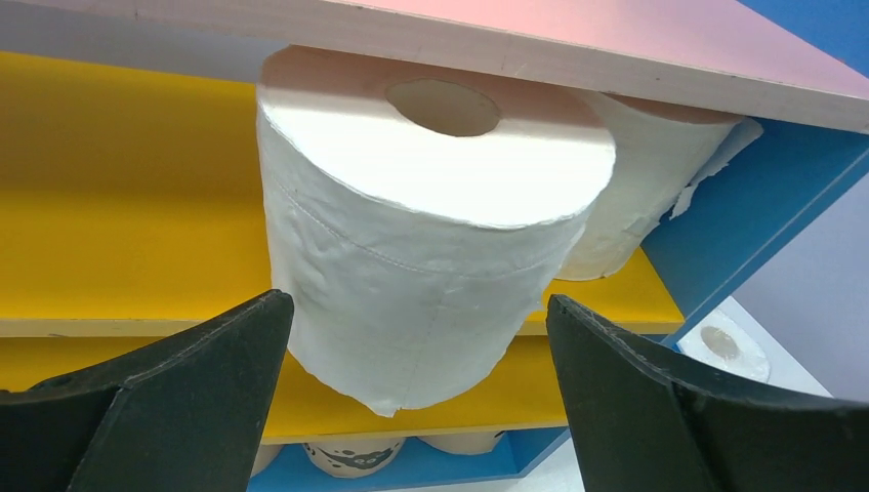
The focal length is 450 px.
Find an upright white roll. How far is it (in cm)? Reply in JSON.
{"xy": [430, 236], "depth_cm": 10.8}
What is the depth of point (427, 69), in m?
0.147
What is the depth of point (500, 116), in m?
0.141
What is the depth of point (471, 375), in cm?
16.5
